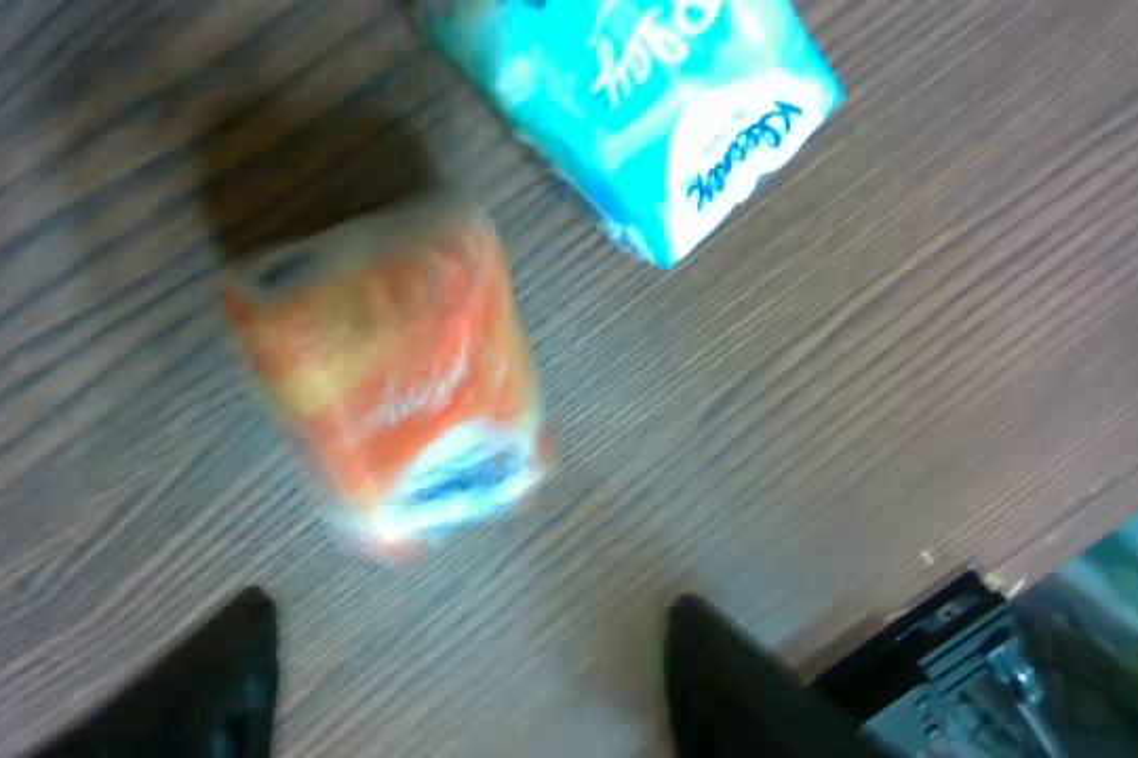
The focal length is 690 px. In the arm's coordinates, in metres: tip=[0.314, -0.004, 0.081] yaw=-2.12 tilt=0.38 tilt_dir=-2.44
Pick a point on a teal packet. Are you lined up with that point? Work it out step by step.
Teal packet: pixel (671, 93)
Spot straight below the gripper: (414, 462)
Offset right in the image: about 0.056 m
Offset up in the image: about 0.059 m
Image right, in the arm's axes = (cos(yaw), sin(yaw)) = (cos(-2.12), sin(-2.12)) = (-0.522, -0.853)
Image up, in the arm's axes = (-sin(yaw), cos(yaw)) = (0.853, -0.522)
Move = offset right * image right + offset up * image up = 0.056 * (-0.522, -0.853) + 0.059 * (0.853, -0.522) = (0.021, -0.079) m
New position = tip + move = (0.314, -0.004) + (0.021, -0.079) = (0.335, -0.083) m
Length of the move = sqrt(0.021^2 + (-0.079)^2) = 0.082 m
Lined up (within 0.02 m)? 0.082 >= 0.02, so no
